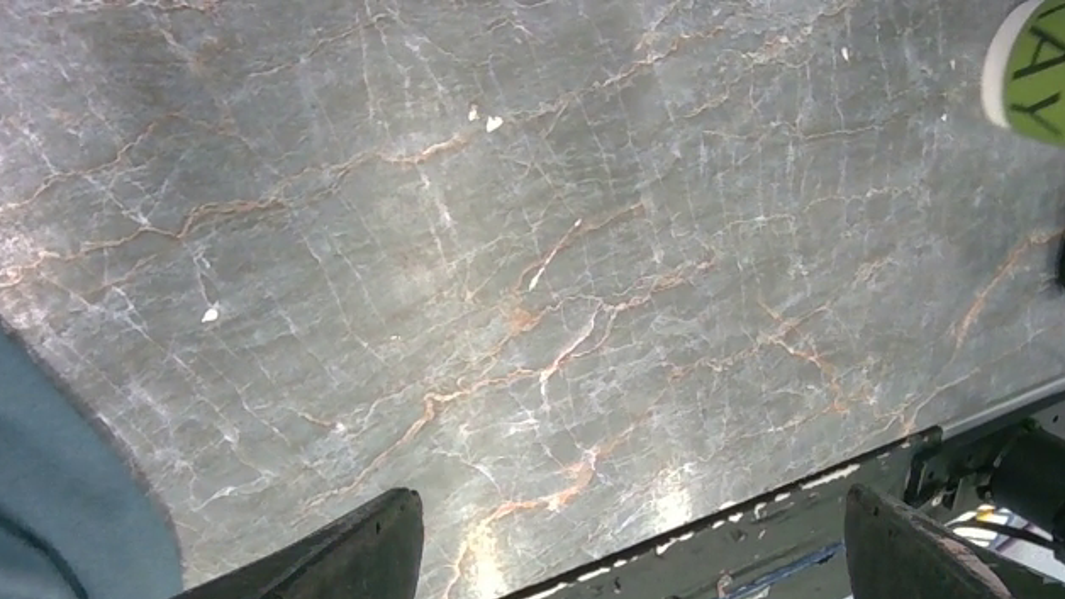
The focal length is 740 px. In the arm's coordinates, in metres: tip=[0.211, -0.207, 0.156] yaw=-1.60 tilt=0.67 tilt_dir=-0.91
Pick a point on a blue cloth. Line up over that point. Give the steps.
Blue cloth: pixel (41, 538)
Going straight down, the gripper lands at: (415, 298)
Error right in the picture ≈ -0.122 m
Error up in the picture ≈ -0.043 m
Picture right, in the arm's axes = (cos(yaw), sin(yaw)) = (cos(-1.60), sin(-1.60)) = (-0.029, -1.000)
Picture up, in the arm's axes = (-sin(yaw), cos(yaw)) = (1.000, -0.029)
Move = error right * picture right + error up * picture up = -0.122 * (-0.029, -1.000) + (-0.043) * (1.000, -0.029) = (-0.039, 0.123) m
New position = tip + move = (0.211, -0.207) + (-0.039, 0.123) = (0.172, -0.084) m
Length of the move = sqrt((-0.039)^2 + 0.123^2) = 0.129 m
Lined up to begin with (within 0.02 m)? 0.129 >= 0.02, so no
